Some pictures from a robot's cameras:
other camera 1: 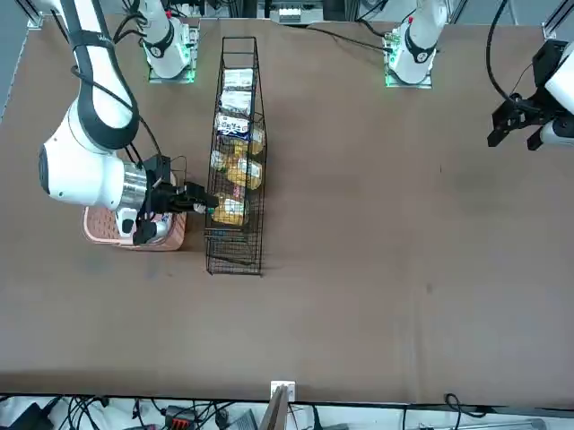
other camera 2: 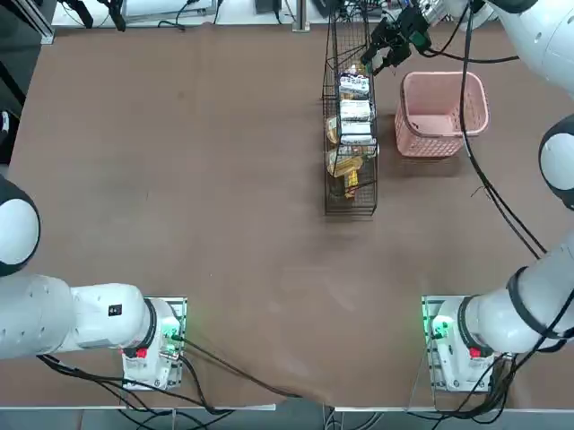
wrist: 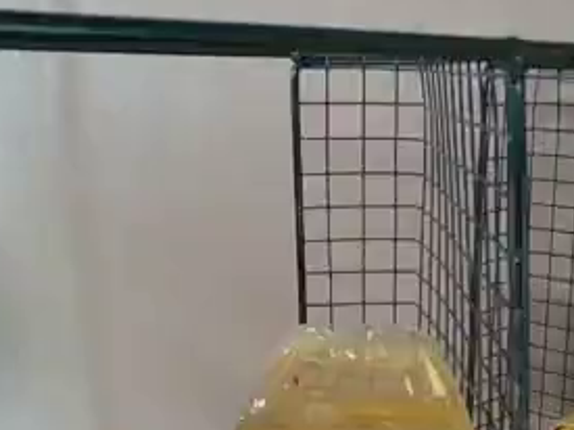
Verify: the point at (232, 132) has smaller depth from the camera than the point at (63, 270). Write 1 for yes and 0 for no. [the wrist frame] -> 1
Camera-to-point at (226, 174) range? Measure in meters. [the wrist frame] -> Around 0.623 meters
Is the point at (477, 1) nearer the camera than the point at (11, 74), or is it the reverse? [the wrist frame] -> The point at (477, 1)
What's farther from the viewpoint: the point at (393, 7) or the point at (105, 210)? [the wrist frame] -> The point at (105, 210)
